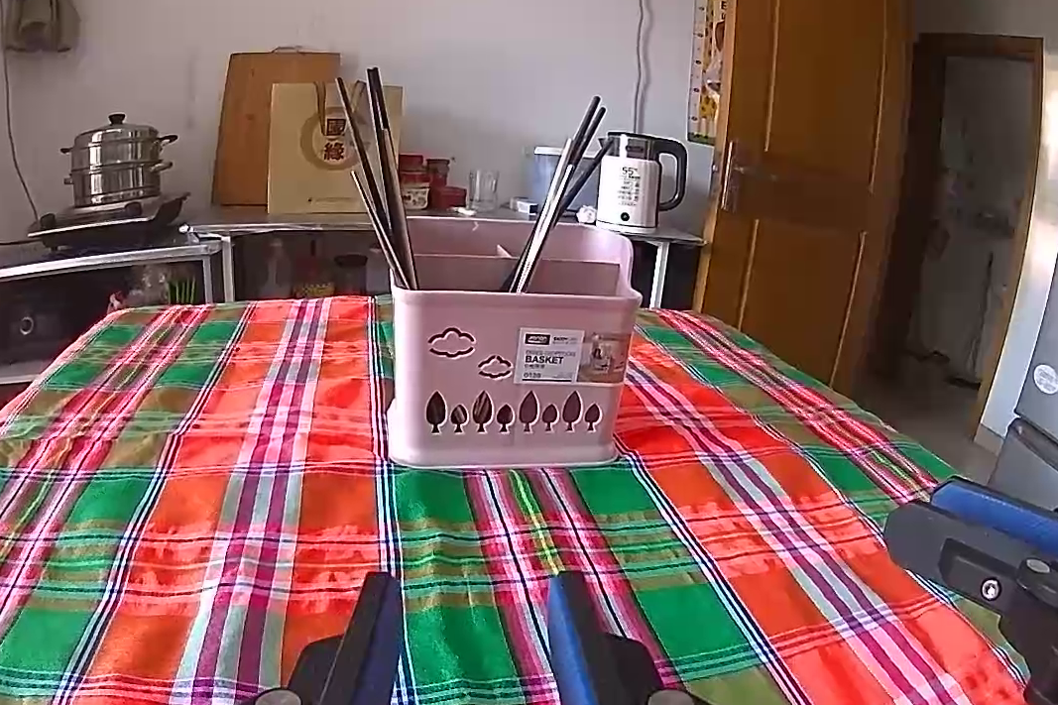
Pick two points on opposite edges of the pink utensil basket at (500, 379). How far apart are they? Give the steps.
Real size ≈ 14.0 cm
Opposite edges: (395, 340), (627, 350)
Size in pixels = √((627 − 395)² + (350 − 340)²) = 232 px
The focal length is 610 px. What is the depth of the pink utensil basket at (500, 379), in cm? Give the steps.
Depth = focal length × real size ÷ size in pixels = 610 × 14.0 ÷ 232 = 36.8 cm
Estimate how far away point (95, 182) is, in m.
1.139
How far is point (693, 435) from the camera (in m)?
0.427
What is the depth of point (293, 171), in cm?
129.6
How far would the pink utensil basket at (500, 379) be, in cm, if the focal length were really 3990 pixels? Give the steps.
Depth = focal length × real size ÷ size in pixels = 3990 × 14.0 ÷ 232 = 240.8 cm
